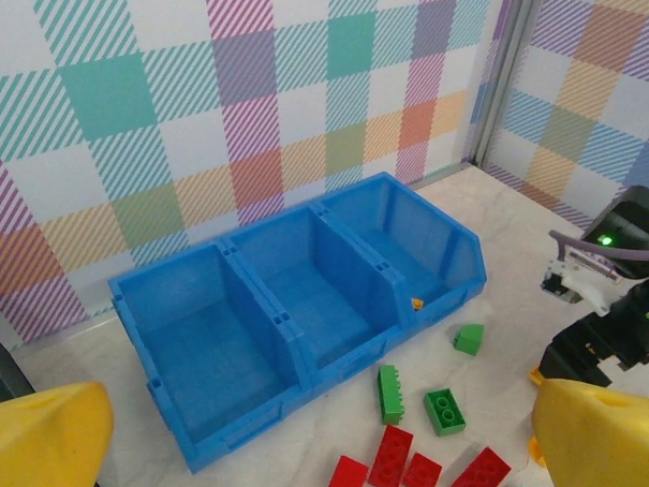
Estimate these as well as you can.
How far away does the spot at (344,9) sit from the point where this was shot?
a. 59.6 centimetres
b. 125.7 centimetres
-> a. 59.6 centimetres
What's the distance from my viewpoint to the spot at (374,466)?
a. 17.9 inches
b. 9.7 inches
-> a. 17.9 inches
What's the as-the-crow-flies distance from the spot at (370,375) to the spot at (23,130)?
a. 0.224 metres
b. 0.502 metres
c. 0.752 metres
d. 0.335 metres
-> b. 0.502 metres
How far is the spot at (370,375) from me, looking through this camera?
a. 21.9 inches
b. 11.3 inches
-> a. 21.9 inches
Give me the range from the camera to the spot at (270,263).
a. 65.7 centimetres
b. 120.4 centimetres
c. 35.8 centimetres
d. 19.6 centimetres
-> a. 65.7 centimetres
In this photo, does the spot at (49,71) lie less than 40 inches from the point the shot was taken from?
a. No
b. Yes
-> b. Yes
